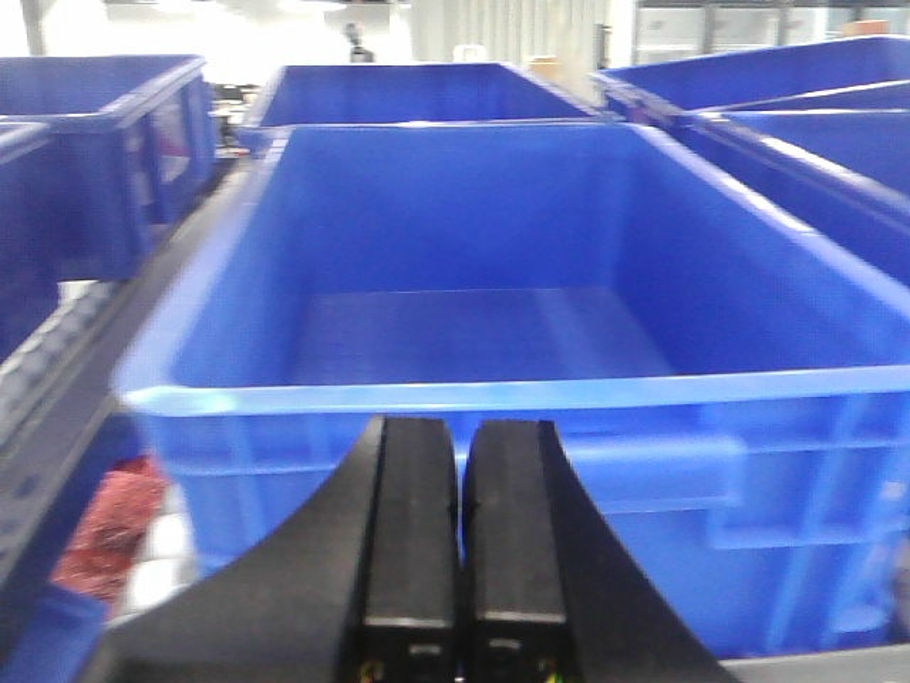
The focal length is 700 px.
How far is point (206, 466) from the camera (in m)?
0.245
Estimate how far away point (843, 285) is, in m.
0.321
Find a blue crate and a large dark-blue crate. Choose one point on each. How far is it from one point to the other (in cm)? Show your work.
Blue crate: pixel (579, 276), depth ≈ 67.6 cm
Large dark-blue crate: pixel (26, 266), depth ≈ 59.8 cm
Difference across the image ≈ 48.4 cm
Depth difference = 67.6 − 59.8 = 7.8 cm
Distance = √(difference across the image² + depth difference²) = √(48.4² + 7.8²) = 49.0 cm
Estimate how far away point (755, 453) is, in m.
0.253
